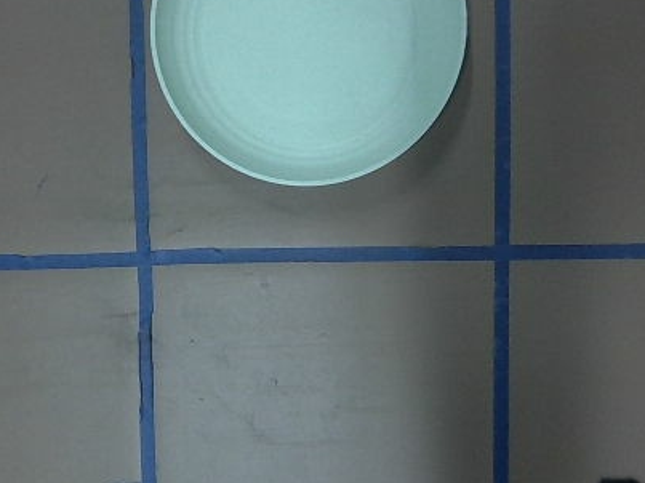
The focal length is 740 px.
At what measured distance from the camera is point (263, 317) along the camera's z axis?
50.7 centimetres

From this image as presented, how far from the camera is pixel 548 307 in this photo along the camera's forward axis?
1.633ft

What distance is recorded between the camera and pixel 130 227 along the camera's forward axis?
50.6cm

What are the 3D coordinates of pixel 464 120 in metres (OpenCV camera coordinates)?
(0.094, -0.080, 0.490)

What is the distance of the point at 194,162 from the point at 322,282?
0.391 feet

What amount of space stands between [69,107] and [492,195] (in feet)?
0.957

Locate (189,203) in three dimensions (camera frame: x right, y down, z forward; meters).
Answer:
(-0.091, -0.026, 0.503)

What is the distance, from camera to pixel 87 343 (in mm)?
513

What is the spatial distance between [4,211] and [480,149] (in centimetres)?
32.8

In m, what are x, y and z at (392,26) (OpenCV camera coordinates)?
(0.046, -0.141, 0.483)

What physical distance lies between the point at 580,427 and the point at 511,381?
2.19 inches

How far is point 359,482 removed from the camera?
1.680ft

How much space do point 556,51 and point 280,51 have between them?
0.180 metres

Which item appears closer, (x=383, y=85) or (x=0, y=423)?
(x=383, y=85)

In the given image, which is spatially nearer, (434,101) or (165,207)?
(434,101)

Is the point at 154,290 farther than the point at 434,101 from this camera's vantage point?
Yes

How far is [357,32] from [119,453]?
0.332 meters

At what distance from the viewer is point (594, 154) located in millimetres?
489

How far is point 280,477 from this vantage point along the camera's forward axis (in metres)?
0.514

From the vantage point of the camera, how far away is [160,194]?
1.650 ft

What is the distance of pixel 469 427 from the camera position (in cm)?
50.6
